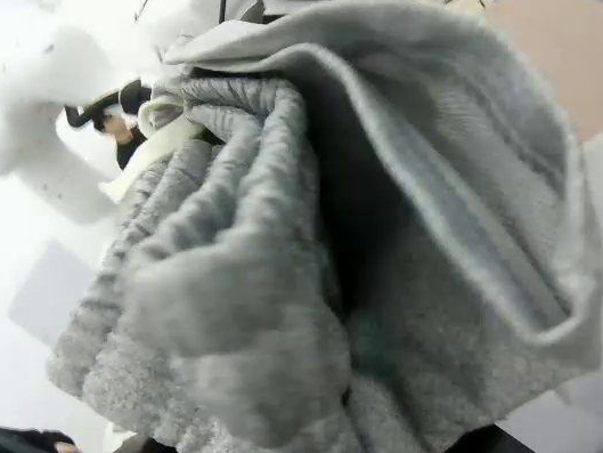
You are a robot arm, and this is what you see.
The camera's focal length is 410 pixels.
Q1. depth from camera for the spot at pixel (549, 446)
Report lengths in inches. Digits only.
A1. 8.7

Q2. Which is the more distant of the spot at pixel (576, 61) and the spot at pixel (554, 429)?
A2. spot at pixel (576, 61)

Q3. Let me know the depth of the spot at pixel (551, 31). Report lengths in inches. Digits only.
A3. 17.4

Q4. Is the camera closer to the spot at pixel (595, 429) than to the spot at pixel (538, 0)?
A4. Yes

